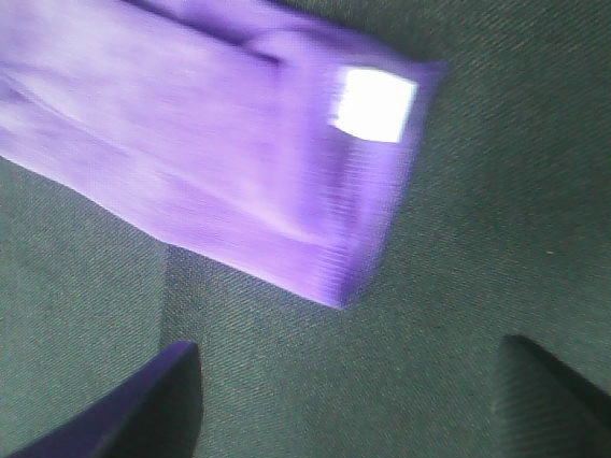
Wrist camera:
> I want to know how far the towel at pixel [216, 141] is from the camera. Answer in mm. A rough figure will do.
232
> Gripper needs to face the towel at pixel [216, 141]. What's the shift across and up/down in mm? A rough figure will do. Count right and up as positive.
-52, 29
